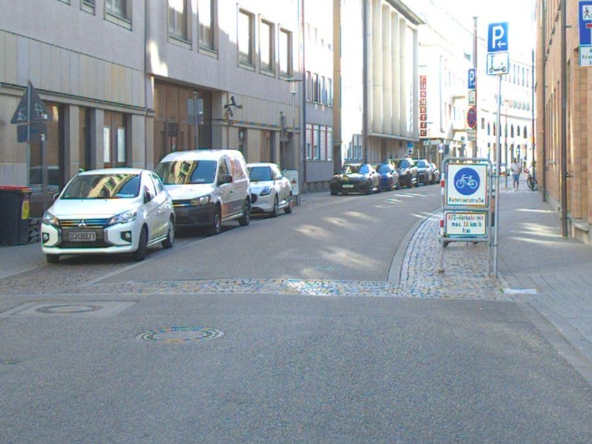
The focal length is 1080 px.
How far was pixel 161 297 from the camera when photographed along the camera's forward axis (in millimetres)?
12606

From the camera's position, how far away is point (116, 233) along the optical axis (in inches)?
699

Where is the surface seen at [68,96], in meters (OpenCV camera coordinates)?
(-5.11, -2.71, 24.68)

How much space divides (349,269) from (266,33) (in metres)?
30.2

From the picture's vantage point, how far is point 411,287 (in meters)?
13.6

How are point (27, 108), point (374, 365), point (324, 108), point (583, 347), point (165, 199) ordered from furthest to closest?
1. point (324, 108)
2. point (27, 108)
3. point (165, 199)
4. point (583, 347)
5. point (374, 365)

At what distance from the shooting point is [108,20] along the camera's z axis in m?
27.4

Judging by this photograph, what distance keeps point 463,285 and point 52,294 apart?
205 inches

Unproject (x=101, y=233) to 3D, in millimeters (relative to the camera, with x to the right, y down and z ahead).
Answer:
(-3084, 165, 17503)

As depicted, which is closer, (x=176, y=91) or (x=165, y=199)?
(x=165, y=199)

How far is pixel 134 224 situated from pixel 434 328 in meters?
8.83

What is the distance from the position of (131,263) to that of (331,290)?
5379 millimetres

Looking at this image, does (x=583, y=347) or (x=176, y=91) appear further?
(x=176, y=91)

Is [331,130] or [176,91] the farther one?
[331,130]

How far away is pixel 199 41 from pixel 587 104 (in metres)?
17.5

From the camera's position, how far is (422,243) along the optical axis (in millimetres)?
20284

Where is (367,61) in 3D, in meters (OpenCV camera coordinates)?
(4.38, -9.48, 66.42)

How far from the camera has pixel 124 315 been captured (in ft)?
36.5

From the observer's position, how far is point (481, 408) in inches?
267

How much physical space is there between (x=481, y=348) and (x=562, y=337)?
118 cm

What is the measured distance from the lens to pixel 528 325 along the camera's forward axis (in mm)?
10409

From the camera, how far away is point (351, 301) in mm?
12098

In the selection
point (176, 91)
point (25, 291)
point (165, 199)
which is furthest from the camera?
point (176, 91)
